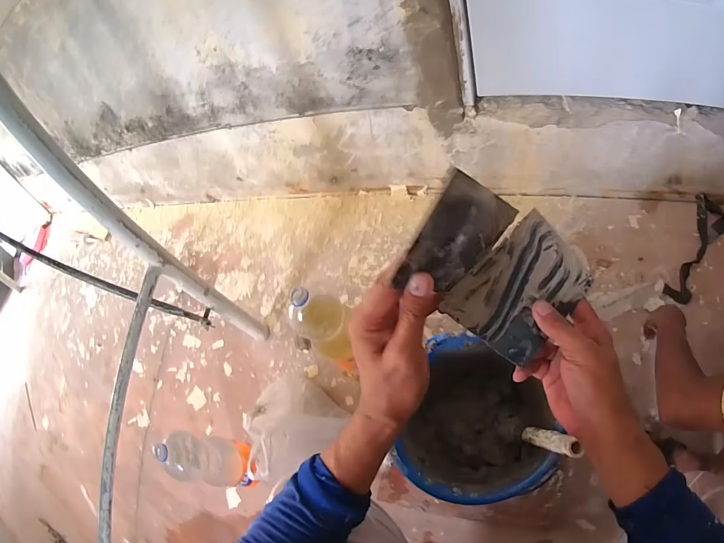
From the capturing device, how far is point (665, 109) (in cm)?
64.4

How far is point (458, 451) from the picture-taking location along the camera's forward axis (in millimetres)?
638

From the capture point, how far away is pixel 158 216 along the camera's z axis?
1.424 meters

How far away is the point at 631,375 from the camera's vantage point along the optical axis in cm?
69.4

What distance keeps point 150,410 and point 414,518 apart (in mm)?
799

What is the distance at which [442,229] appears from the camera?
0.287 m

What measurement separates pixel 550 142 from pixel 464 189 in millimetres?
673

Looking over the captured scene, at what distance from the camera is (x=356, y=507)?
0.323 metres

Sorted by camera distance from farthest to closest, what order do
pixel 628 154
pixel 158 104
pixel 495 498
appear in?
pixel 158 104 > pixel 628 154 > pixel 495 498

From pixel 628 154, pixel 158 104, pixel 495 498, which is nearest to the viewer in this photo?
pixel 495 498

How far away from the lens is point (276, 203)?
1.219m

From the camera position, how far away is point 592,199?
91.0cm

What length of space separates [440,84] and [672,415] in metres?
0.727

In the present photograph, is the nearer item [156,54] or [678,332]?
[678,332]

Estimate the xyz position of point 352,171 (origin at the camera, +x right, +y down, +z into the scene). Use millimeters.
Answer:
(-30, -262, 1043)

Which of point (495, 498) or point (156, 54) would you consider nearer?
point (495, 498)

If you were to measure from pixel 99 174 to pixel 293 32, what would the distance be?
3.769 feet

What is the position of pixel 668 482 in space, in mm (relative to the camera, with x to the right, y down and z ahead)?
(258, 199, 244)

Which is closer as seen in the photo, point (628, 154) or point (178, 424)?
point (628, 154)

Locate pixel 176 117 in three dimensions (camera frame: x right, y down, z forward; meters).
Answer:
(-0.540, -0.409, 0.984)

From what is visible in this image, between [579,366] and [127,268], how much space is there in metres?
1.511

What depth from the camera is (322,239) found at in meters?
1.078

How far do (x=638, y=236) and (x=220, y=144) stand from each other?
1144 mm
